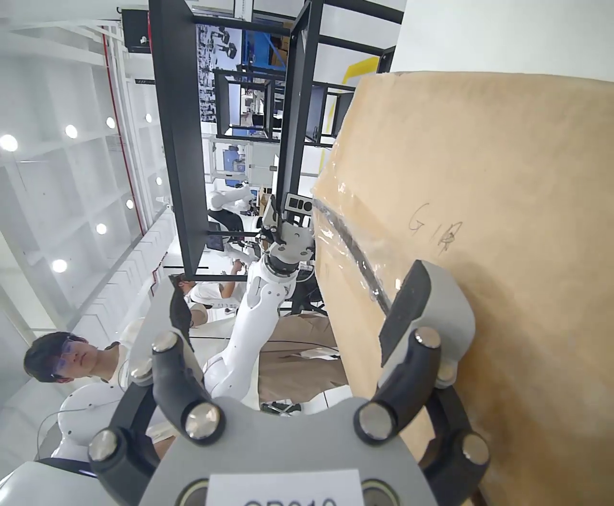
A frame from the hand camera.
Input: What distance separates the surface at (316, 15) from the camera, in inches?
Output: About 18.0in from the camera.
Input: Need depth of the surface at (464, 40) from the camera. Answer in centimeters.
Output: 27.0cm or so.
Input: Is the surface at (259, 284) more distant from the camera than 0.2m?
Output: Yes.
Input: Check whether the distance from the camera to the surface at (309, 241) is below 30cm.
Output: No.
